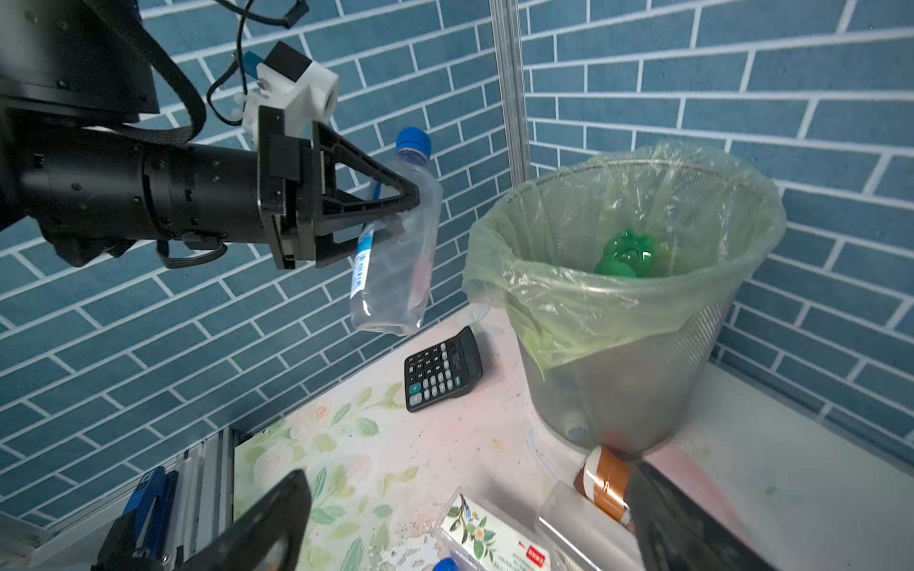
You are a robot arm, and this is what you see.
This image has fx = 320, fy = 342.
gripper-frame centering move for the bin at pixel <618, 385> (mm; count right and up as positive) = 157, -132
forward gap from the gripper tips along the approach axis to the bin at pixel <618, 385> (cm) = 19.1
